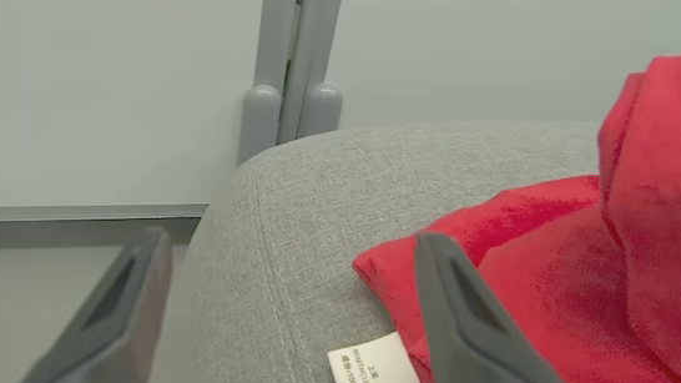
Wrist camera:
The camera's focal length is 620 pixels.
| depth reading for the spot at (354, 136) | 385mm. |
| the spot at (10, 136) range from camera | 580mm. |
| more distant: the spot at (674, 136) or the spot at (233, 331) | The spot at (233, 331). |
